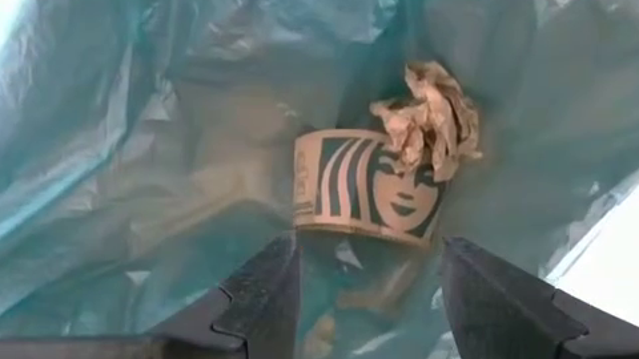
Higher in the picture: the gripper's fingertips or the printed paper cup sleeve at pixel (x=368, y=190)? The printed paper cup sleeve at pixel (x=368, y=190)
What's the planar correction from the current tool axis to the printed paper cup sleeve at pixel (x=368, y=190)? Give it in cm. Right: 0.6 cm, down: 3.5 cm
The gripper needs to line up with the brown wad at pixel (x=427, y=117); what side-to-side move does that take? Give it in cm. Right: 3.7 cm
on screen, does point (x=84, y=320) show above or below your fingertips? Below
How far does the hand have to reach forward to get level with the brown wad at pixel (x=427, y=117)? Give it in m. 0.134 m
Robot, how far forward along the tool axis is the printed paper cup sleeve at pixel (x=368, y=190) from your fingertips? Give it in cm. 13.6 cm
